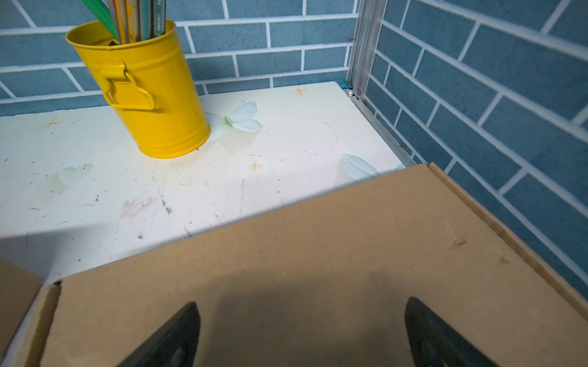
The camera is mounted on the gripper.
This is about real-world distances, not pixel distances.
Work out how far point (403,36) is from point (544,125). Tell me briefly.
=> I'd say 22.7 cm.
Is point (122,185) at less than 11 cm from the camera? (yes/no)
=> No
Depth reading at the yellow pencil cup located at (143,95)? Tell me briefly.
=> Estimated at 20.3 cm.
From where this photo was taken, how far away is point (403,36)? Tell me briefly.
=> Maybe 32.4 cm.
